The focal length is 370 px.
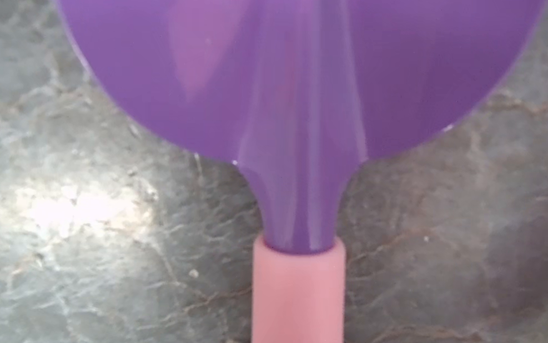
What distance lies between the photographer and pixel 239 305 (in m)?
0.085

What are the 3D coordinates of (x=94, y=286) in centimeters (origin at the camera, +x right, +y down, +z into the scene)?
(-4.0, 2.4, 8.2)

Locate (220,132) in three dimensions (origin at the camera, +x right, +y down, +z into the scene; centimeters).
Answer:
(-1.0, -0.7, 7.0)

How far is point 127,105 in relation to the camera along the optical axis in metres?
0.068

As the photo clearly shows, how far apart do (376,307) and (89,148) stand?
7.0 centimetres

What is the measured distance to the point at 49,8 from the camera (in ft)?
0.209

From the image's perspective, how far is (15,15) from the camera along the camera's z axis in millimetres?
64

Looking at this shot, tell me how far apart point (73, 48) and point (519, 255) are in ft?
0.324

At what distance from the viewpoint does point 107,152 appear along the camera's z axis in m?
0.072

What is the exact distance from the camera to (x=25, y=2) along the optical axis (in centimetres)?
6.3

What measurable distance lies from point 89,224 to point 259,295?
3.8 centimetres

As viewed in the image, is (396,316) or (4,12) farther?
(396,316)

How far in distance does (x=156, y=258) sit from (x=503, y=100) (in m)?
0.076

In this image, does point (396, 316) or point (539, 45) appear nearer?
point (539, 45)

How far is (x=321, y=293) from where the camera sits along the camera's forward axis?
6.8cm

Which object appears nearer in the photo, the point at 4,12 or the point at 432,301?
the point at 4,12

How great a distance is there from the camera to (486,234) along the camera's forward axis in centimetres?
8.0

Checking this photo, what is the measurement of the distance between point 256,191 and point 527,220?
60 mm

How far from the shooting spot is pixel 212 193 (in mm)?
75

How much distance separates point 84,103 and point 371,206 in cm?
5.8

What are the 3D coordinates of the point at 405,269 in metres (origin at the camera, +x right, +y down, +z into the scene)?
(0.030, 0.021, 0.083)
